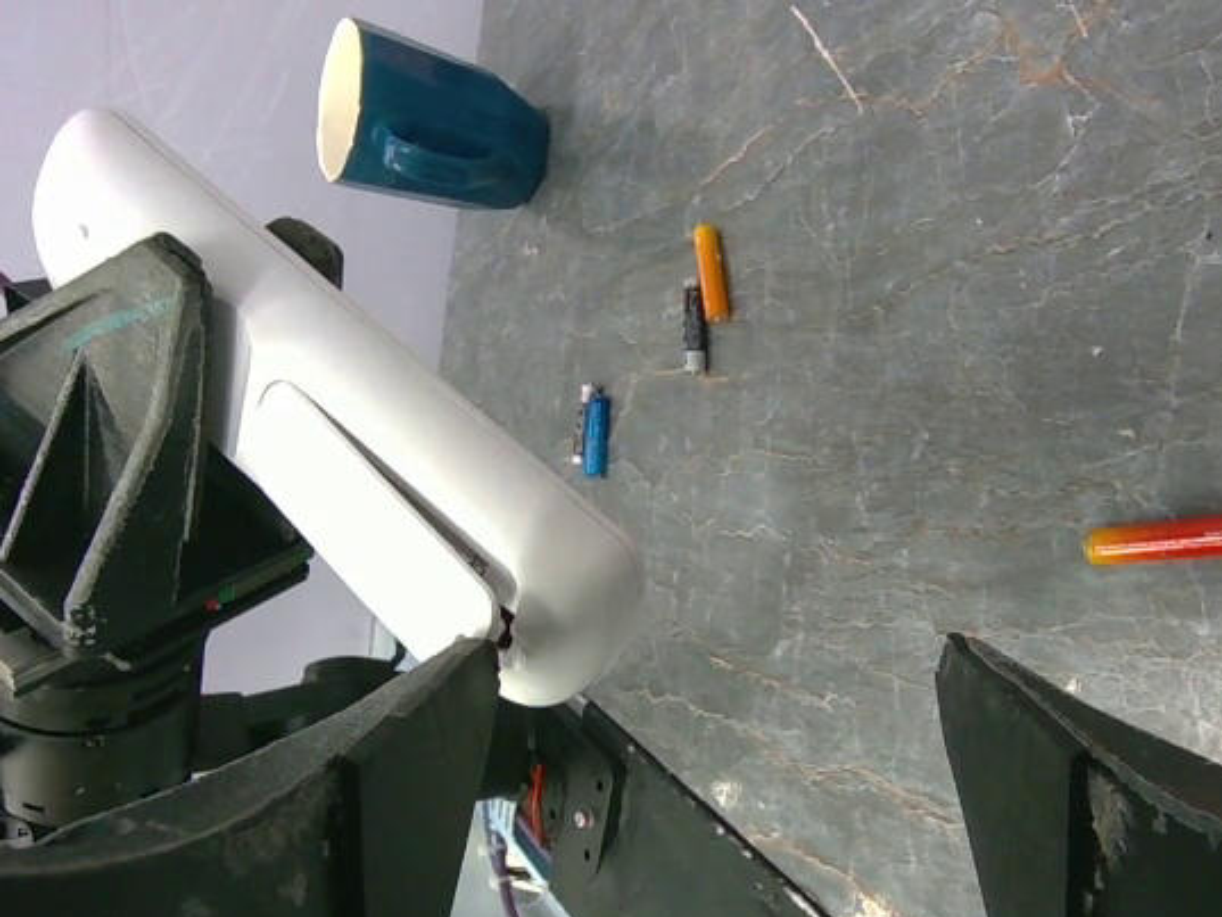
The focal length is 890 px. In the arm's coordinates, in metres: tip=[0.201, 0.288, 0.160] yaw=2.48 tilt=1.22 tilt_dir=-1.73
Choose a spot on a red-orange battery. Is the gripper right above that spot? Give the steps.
Red-orange battery: pixel (1211, 535)
Spot straight below the gripper: (1151, 636)
Gap right in the image ≈ 0.022 m
Gap up in the image ≈ 0.024 m
Image right, in the arm's axes = (cos(yaw), sin(yaw)) = (cos(2.48), sin(2.48)) = (-0.789, 0.614)
Image up, in the arm's axes = (-sin(yaw), cos(yaw)) = (-0.614, -0.789)
Move = gap right × image right + gap up × image up = 0.022 × (-0.789, 0.614) + 0.024 × (-0.614, -0.789) = (-0.032, -0.005) m
New position = tip + move = (0.201, 0.288) + (-0.032, -0.005) = (0.169, 0.283) m
Distance to move = √((-0.032)² + (-0.005)²) = 0.032 m
Lined up (within 0.02 m)? 0.032 ≥ 0.02, so no
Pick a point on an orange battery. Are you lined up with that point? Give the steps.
Orange battery: pixel (706, 237)
Spot straight below the gripper: (1151, 636)
Gap right in the image ≈ -0.180 m
Gap up in the image ≈ 0.171 m
Image right, in the arm's axes = (cos(yaw), sin(yaw)) = (cos(2.48), sin(2.48)) = (-0.789, 0.614)
Image up, in the arm's axes = (-sin(yaw), cos(yaw)) = (-0.614, -0.789)
Move = gap right × image right + gap up × image up = -0.180 × (-0.789, 0.614) + 0.171 × (-0.614, -0.789) = (0.037, -0.245) m
New position = tip + move = (0.201, 0.288) + (0.037, -0.245) = (0.238, 0.043) m
Distance to move = √(0.037² + (-0.245)²) = 0.248 m
Lined up (within 0.02 m)? 0.248 ≥ 0.02, so no
